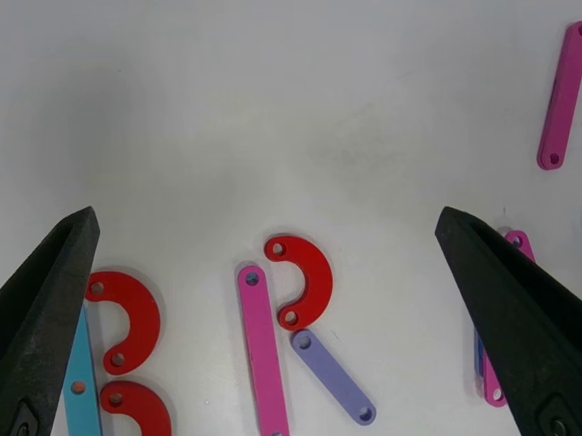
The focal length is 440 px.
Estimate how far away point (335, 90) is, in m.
0.333
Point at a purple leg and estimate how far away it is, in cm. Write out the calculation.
Pixel: (334, 376)
Edge pixels: (296, 332), (371, 422)
Apparent span = √((371 − 296)² + (422 − 332)²) = 117 px
True span ≈ 8.8 cm
Depth = focal length × true span / apparent span = 440 × 8.8 / 117 = 33.1 cm
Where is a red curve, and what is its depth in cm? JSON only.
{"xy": [312, 281], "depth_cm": 31.7}
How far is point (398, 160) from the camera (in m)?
0.337
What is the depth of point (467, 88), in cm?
34.8
